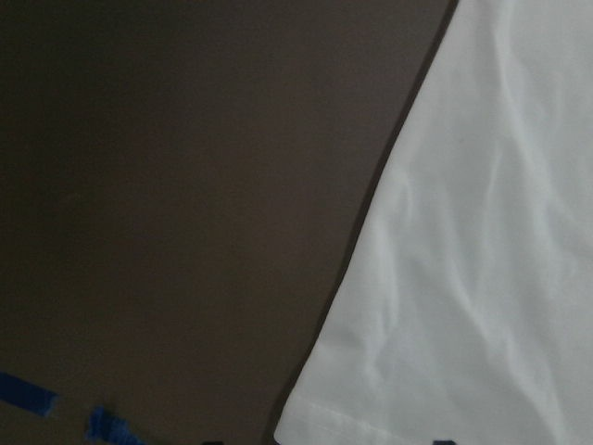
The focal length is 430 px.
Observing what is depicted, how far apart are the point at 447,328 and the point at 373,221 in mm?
54

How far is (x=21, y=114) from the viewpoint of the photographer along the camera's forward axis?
0.552 feet

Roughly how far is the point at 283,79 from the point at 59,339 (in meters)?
0.136

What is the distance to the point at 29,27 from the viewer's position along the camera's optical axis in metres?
0.170

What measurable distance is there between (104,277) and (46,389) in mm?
48

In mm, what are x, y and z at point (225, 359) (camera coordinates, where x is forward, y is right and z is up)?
(171, -28, -53)

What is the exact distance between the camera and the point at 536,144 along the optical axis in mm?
182

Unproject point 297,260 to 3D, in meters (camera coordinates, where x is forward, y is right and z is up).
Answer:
(0.174, 0.000, -0.014)

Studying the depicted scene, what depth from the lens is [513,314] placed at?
180mm

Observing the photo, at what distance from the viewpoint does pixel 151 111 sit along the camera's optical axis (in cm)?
17.2

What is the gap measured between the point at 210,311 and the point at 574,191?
6.31 inches

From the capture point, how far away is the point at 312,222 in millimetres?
175

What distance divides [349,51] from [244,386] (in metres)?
0.142

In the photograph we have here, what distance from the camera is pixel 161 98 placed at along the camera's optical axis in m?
0.172

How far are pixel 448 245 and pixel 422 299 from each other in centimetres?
2.5

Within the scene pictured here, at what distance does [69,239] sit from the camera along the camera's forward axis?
168mm

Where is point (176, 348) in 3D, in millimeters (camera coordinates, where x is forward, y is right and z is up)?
(170, -48, -49)

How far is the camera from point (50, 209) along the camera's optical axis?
16.8cm
